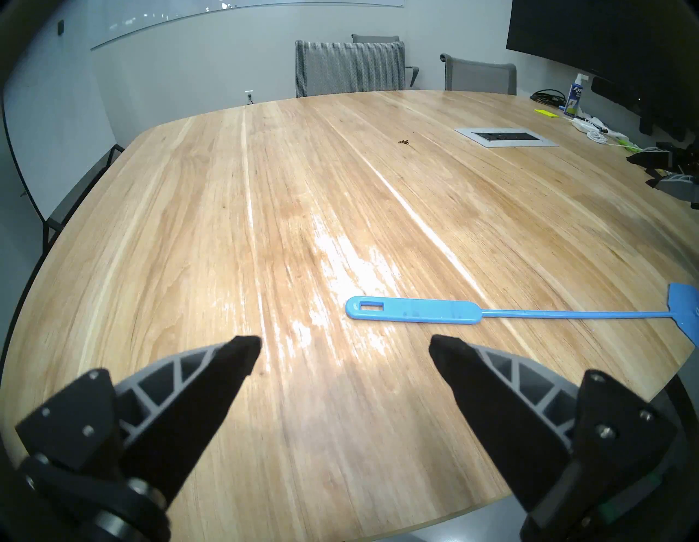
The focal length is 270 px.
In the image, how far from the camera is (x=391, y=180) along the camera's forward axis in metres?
0.396

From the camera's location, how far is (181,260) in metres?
0.272

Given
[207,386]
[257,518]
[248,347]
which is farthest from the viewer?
[257,518]

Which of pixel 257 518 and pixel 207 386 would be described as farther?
pixel 257 518

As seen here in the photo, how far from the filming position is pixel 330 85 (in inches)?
40.08

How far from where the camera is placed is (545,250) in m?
0.285

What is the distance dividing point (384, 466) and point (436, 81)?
2.942m

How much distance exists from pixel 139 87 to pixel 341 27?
5.854 feet

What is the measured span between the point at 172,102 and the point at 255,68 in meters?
0.771

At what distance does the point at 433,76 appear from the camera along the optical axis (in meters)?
2.250

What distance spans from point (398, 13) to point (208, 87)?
1787 millimetres

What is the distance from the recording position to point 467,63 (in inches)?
39.38

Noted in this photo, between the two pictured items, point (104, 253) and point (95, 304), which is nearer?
point (95, 304)

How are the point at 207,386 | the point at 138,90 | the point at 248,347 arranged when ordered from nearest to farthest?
the point at 207,386, the point at 248,347, the point at 138,90

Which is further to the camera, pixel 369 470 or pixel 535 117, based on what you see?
pixel 535 117

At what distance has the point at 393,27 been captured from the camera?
80.63 inches

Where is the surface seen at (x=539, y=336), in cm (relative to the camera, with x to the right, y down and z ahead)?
(16.1, 5.7, 20.6)

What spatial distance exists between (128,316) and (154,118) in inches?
106.07

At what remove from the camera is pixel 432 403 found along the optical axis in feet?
0.564

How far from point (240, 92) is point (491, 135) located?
2346mm

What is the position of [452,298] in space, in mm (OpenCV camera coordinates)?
(94, 26, 236)

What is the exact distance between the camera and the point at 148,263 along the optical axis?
0.880 ft

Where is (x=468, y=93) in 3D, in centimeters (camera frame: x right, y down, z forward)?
(50.0, -72.7, 99.8)
